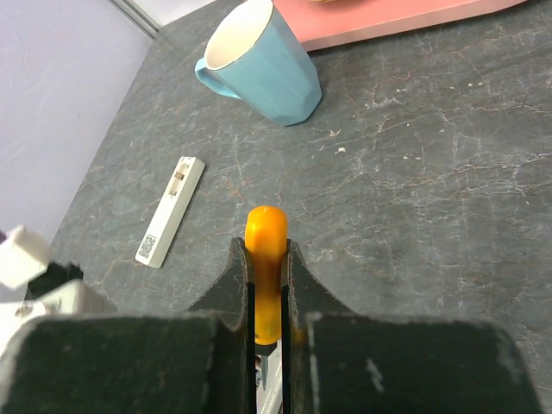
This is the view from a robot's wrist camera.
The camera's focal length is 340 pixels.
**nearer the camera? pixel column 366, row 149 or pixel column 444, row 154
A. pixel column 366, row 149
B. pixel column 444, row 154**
B.

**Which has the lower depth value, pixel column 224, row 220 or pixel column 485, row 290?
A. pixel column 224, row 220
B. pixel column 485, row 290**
B.

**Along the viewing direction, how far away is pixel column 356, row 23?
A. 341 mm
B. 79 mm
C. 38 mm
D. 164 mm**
A.

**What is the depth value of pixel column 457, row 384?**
30 mm

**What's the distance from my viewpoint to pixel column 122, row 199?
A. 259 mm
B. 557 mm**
B.

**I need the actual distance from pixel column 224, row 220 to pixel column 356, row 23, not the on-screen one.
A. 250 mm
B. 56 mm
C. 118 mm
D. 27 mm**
A.

